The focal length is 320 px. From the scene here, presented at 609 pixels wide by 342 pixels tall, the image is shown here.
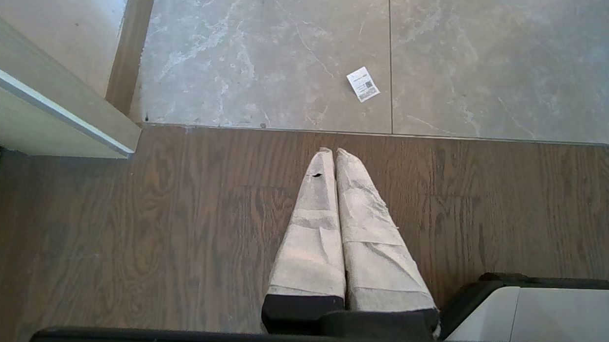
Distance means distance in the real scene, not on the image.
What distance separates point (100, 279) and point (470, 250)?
2.508ft

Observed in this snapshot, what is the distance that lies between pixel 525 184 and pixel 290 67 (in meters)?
0.594

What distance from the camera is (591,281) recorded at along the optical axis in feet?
1.324

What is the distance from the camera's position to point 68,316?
2.052 feet

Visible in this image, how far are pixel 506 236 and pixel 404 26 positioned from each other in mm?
550

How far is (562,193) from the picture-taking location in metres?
0.677

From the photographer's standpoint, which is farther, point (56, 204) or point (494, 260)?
point (56, 204)

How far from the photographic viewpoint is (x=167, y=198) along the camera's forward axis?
2.237 ft

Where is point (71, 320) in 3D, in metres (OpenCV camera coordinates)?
(-0.464, 0.298, 0.620)

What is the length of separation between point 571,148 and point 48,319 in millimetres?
1166

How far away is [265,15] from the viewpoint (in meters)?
0.825

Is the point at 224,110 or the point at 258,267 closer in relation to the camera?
the point at 258,267

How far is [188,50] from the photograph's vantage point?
2.616 ft

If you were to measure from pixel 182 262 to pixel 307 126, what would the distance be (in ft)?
1.298

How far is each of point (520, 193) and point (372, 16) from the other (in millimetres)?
547

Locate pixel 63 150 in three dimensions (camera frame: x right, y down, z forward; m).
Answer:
(-0.516, -0.044, 0.675)

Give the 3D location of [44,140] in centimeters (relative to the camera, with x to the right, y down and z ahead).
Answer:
(-51.1, -6.0, 61.9)

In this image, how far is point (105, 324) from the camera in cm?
60.8

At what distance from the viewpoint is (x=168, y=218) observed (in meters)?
0.670

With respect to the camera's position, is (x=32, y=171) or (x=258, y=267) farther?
(x=32, y=171)

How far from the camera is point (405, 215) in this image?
2.204 feet
